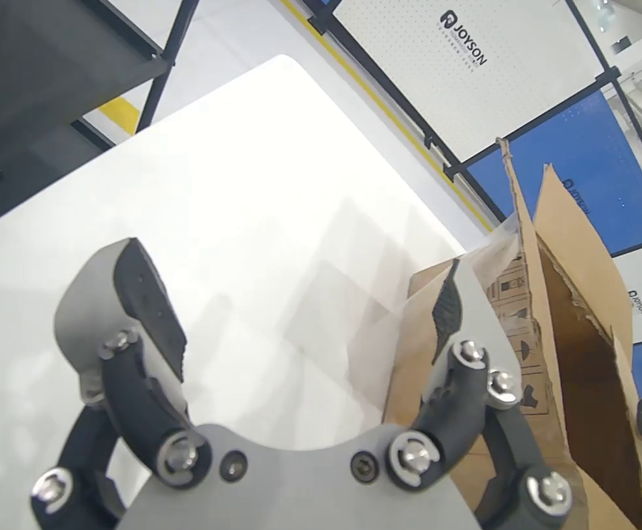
From the look of it, point x=54, y=71 is 41.7 cm from the camera.
Point x=283, y=208 sits 34.0 cm from the camera.
Between point x=362, y=140 and point x=410, y=499, the one lying at greater depth is point x=362, y=140.
Point x=354, y=285 has a depth from the camera of 37.3 cm.
